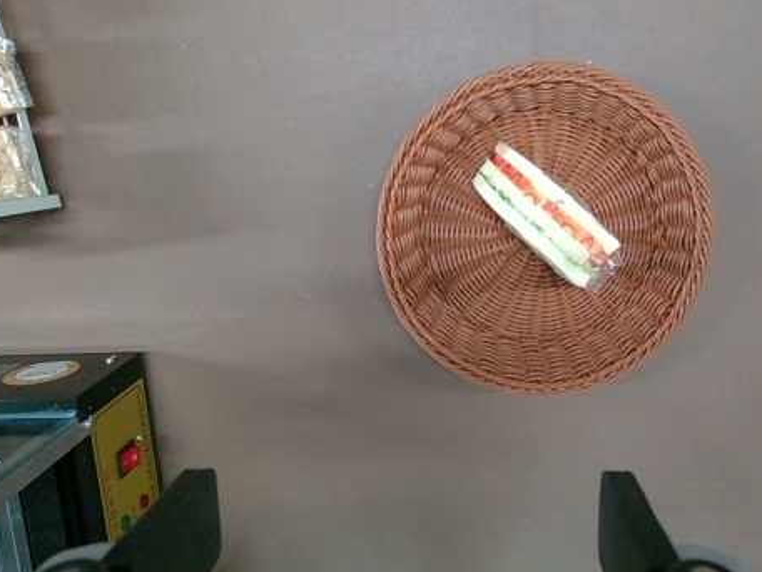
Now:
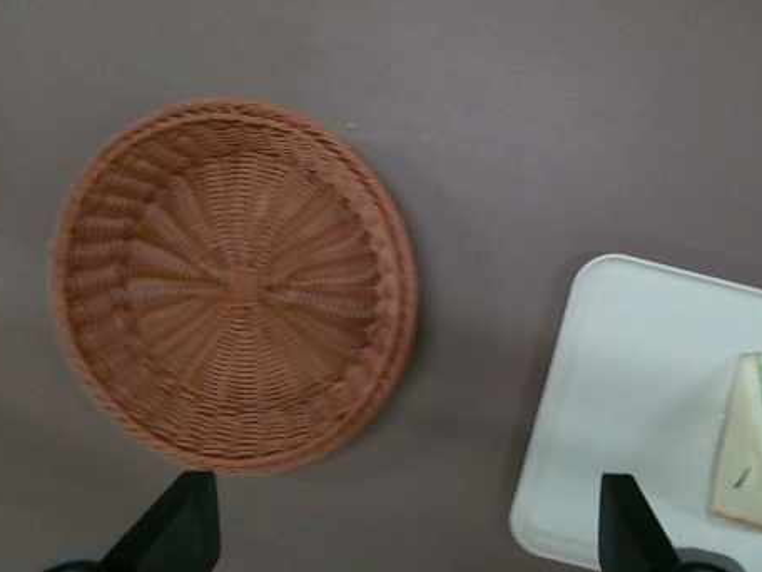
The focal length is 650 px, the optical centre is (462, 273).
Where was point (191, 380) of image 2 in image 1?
[507, 327]
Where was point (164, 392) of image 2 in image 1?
[489, 343]
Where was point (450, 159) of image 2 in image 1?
[685, 65]
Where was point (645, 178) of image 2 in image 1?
out of view
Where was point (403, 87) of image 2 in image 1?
[628, 13]
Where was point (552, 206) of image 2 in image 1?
out of view
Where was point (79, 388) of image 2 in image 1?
[405, 366]
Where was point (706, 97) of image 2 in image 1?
out of view
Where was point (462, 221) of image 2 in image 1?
[707, 117]
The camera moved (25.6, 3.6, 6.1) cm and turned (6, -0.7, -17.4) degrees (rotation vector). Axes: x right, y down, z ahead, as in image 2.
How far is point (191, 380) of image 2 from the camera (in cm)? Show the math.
In image 1: (507, 327)
Lens distortion: small
With the camera's turn undone = (507, 327) rotated by (-6, 0.7, 17.4) degrees = (487, 408)
Parallax in x = 487 - 191 = 296 px
Pixels from centre = 487 - 462 = 25 px
Depth = (focal length * move right - pixels from centre * move ahead) / parallax = (650 * 25.6 - 25 * 6.1) / 296 = (16640 - 152.5) / 296 = 16487.5 / 296 = 55.7 cm
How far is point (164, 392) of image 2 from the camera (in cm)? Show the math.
In image 1: (489, 343)
Lens distortion: small
With the camera's turn undone = (489, 343) rotated by (-6, 0.7, 17.4) degrees = (464, 418)
Parallax in x = 464 - 164 = 300 px
Pixels from centre = 464 - 462 = 2 px
Depth = (focal length * move right - pixels from centre * move ahead) / parallax = (650 * 25.6 - 2 * 6.1) / 300 = (16640 - 12.2) / 300 = 16627.8 / 300 = 55.4 cm
